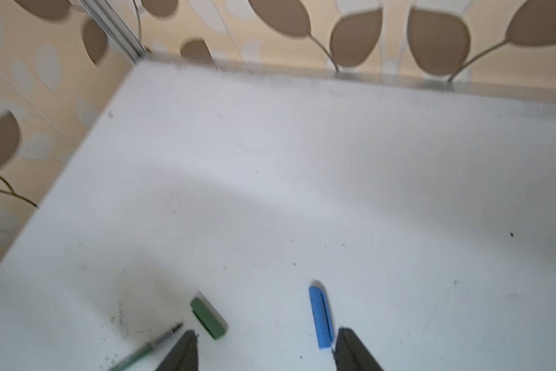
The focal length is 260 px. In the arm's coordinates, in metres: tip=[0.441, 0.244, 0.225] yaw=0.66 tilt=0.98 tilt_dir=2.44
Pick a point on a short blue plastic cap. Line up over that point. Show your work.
Short blue plastic cap: pixel (320, 316)
Where the gripper would land: (323, 342)
Error right in the image ≈ 0.000 m
Error up in the image ≈ 0.023 m
Image right, in the arm's axes = (cos(yaw), sin(yaw)) = (cos(0.66), sin(0.66)) = (0.790, 0.613)
Image up, in the arm's axes = (-sin(yaw), cos(yaw)) = (-0.613, 0.790)
Move = error right × image right + error up × image up = 0.000 × (0.790, 0.613) + 0.023 × (-0.613, 0.790) = (-0.014, 0.018) m
Goal = tip + move = (0.441, 0.244) + (-0.014, 0.018) = (0.427, 0.262) m
Distance to move = √((-0.014)² + 0.018²) = 0.023 m
Already lined up (within 0.02 m)? 0.023 ≥ 0.02, so no
